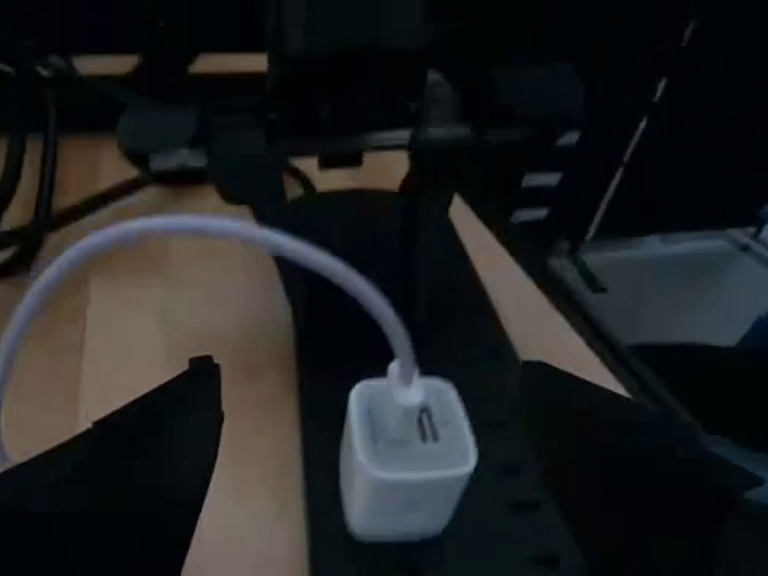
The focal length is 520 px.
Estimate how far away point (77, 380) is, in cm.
23.0
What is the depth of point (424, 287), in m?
0.236
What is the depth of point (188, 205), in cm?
34.3
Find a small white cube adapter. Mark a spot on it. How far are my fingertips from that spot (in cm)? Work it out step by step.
Where the fingertips would meet: at (369, 382), depth ≈ 11.0 cm
Small white cube adapter: at (407, 464), depth ≈ 15.1 cm
Ahead = object depth − fingertip depth = 15.1 − 11.0 = 4.1 cm
Right of the fingertips ≈ 1.5 cm
Down from the fingertips ≈ 3.2 cm
Straight-line distance = √(ahead² + right² + down²) = √(4.1² + 1.5² + 3.2²) = 5.4 cm
